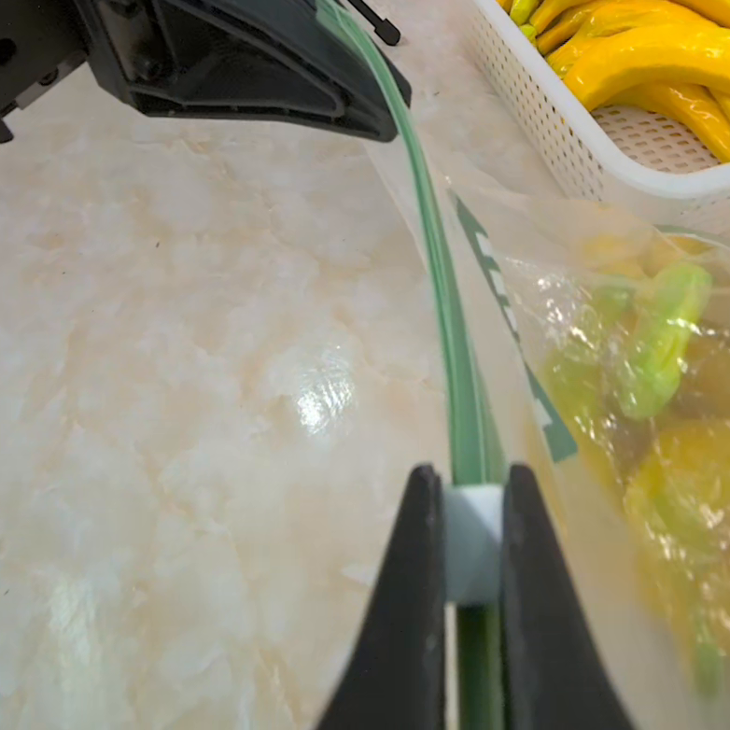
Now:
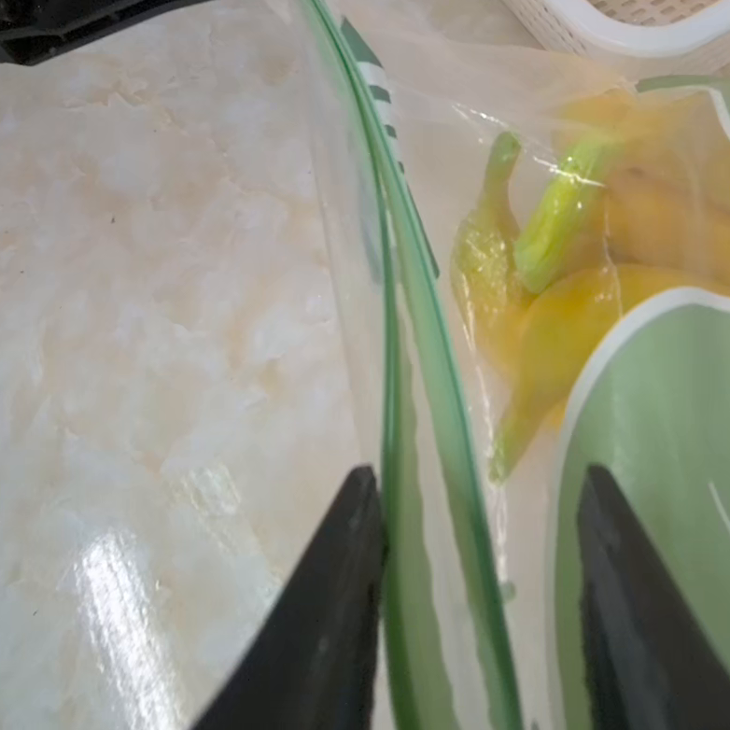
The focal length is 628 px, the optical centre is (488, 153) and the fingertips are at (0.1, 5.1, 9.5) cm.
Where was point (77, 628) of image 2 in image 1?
[46, 616]
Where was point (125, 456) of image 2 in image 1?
[127, 457]
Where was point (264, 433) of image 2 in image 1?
[263, 462]
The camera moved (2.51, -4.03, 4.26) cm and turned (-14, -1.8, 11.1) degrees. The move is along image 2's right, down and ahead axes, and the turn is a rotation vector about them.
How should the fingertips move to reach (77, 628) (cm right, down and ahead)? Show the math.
In image 1: (46, 616)
Lens distortion: small
Corrected for the turn = (46, 616) rotated by (14, 1.8, -11.1) degrees = (202, 466)
Disparity in y = 466 - 628 = -162 px
Pixels from centre = 466 - 153 = 313 px
Depth = (focal length · move down - pixels from centre · move ahead) / disparity = (628 · (-4.03) - 313 · 4.26) / (-162) = (-2530.84 - 1333.38) / (-162) = -3864.22 / (-162) = 23.9 cm
Right of the camera ≈ -15.7 cm
Down from the camera ≈ 17.0 cm
Offset = (right, down, depth) - fingertips = (-15.7, 17.0, 23.9) - (0.1, 5.1, 9.5) = (-15.8, 11.9, 14.4) cm
Between the fingers? no
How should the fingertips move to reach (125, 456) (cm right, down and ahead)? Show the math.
In image 1: (127, 457)
Lens distortion: small
Corrected for the turn = (127, 457) rotated by (14, 1.8, -11.1) degrees = (228, 336)
Disparity in y = 336 - 456 = -120 px
Pixels from centre = 336 - 153 = 183 px
Depth = (focal length · move down - pixels from centre · move ahead) / disparity = (628 · (-4.03) - 183 · 4.26) / (-120) = (-2530.84 - 779.58) / (-120) = -3310.42 / (-120) = 27.6 cm
Right of the camera ≈ -16.0 cm
Down from the camera ≈ 12.4 cm
Offset = (right, down, depth) - fingertips = (-16.0, 12.4, 27.6) - (0.1, 5.1, 9.5) = (-16.1, 7.3, 18.1) cm
Between the fingers? no
